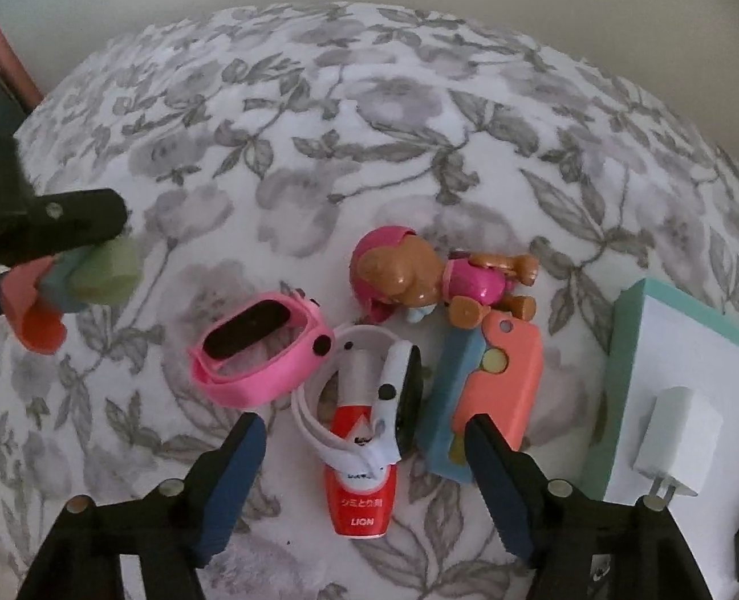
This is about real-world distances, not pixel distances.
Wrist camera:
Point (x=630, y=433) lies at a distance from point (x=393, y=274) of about 13.9 cm.
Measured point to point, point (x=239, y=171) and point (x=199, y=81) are 16.2 cm apart.
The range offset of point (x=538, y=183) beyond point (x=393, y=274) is 5.7 cm.
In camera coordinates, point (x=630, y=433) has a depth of 12.7 cm.
